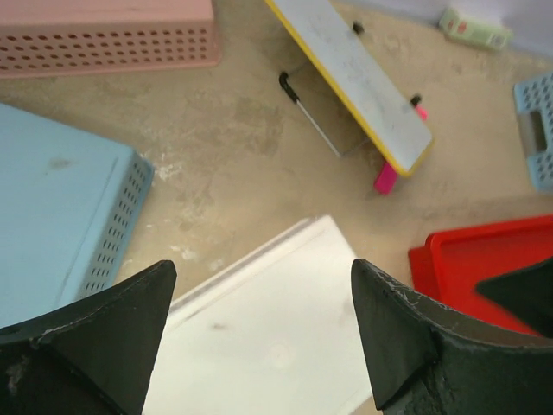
To centre the light-blue plastic basket at pixel (73, 185), which direction would be productive to pan, left or right? Left
Where would the light-blue plastic basket at pixel (73, 185) land, bottom or top, once the image is given a quarter-turn clockwise? Top
